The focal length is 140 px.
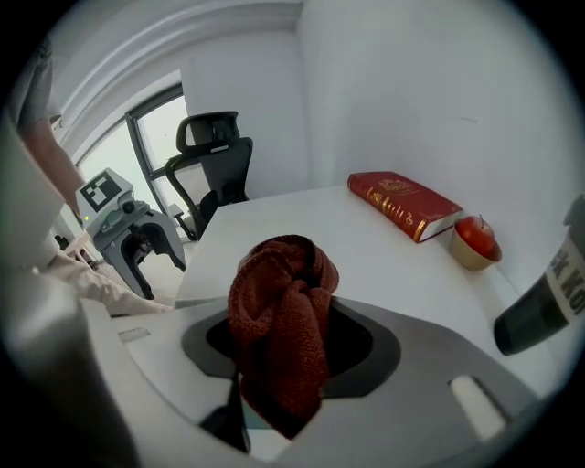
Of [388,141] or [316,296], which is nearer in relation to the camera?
[316,296]

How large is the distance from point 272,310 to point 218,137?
0.767 metres

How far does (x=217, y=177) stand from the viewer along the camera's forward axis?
0.803m

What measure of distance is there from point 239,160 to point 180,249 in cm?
80.2

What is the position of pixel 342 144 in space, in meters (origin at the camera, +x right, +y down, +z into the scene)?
(0.280, -0.481, 0.676)

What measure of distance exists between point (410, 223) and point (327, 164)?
857 mm

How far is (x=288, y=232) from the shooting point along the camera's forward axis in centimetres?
28.4

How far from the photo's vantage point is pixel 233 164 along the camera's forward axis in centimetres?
78.0

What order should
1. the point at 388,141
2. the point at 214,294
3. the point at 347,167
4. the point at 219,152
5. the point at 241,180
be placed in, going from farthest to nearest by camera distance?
the point at 241,180 > the point at 347,167 > the point at 219,152 > the point at 388,141 > the point at 214,294

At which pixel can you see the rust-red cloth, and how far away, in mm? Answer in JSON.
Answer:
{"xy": [279, 338], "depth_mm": 60}

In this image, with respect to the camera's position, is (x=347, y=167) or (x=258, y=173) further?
(x=258, y=173)

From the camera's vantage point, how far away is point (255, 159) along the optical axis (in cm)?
125.9

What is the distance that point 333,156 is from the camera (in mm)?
819

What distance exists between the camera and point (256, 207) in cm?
39.5

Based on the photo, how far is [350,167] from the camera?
670 millimetres

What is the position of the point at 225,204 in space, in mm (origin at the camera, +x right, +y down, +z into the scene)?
(-470, -185, 903)

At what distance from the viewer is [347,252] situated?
22.2cm

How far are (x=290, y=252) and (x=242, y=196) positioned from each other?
1016mm
